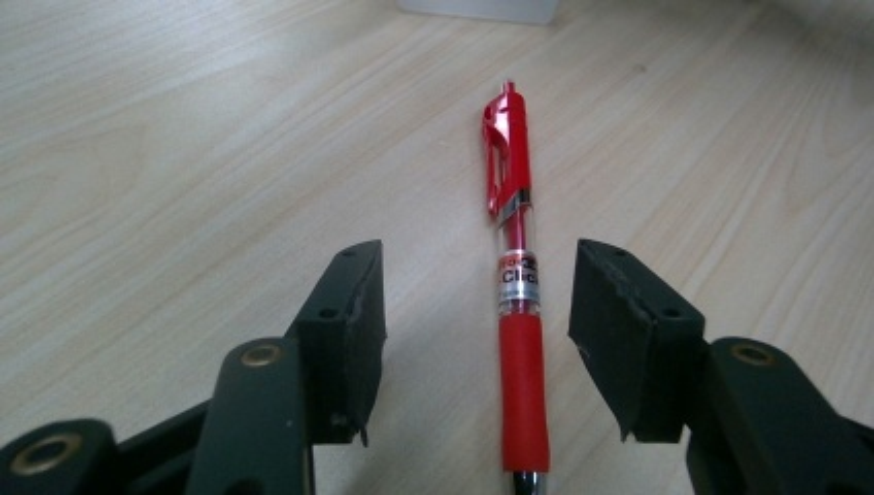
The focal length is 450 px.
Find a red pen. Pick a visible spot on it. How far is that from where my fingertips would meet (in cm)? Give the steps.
Where the fingertips would meet: pixel (475, 277), depth ≈ 11.4 cm
Red pen: pixel (506, 128), depth ≈ 15.8 cm
Ahead = object depth - fingertip depth = 15.8 - 11.4 = 4.4 cm
Right of the fingertips ≈ 1.5 cm
Down from the fingertips ≈ -4.9 cm
Straight-line distance = √(ahead² + right² + down²) = √(4.4² + 1.5² + (-4.9)²) = 6.8 cm
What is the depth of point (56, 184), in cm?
14.1
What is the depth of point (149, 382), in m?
0.116
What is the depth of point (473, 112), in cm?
17.4
